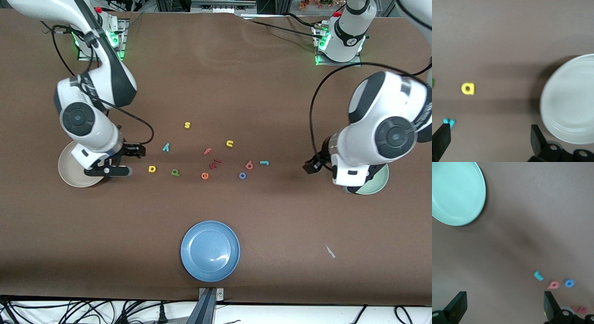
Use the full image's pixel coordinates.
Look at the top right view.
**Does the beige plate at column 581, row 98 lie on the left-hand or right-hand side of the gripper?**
right

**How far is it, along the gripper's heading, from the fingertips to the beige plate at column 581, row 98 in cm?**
13.2

